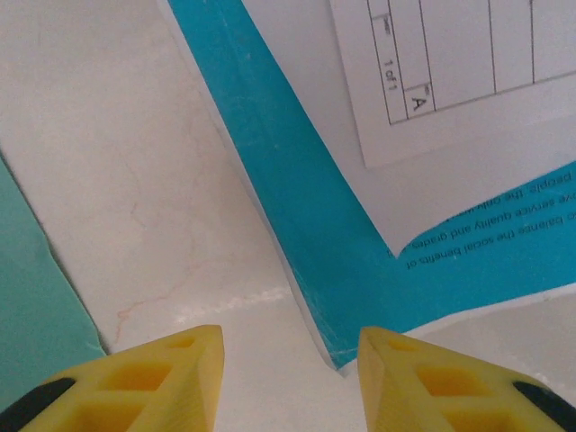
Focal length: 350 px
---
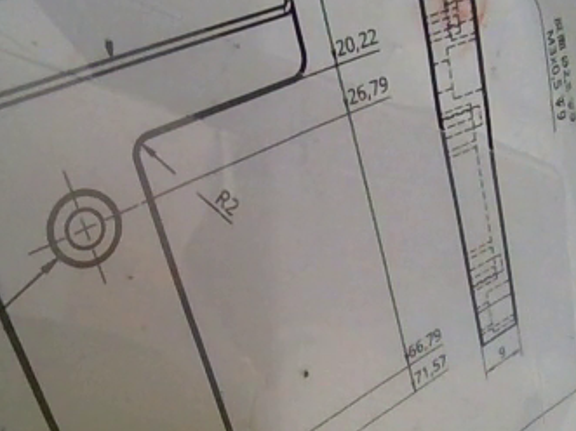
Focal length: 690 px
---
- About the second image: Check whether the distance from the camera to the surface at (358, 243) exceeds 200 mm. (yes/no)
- no
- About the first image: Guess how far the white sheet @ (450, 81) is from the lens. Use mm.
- Maybe 94 mm.
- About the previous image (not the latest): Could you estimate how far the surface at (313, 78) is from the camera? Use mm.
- Looks like 96 mm.
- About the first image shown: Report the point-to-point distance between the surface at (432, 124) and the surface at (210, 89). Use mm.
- roughly 63 mm
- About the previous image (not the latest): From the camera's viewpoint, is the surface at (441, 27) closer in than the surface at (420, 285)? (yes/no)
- yes
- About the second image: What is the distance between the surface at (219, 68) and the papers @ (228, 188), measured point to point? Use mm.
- Looks like 14 mm.
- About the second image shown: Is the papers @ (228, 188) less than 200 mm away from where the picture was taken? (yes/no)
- yes
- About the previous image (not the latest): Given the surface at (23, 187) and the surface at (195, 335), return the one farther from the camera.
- Looks like the surface at (23, 187).
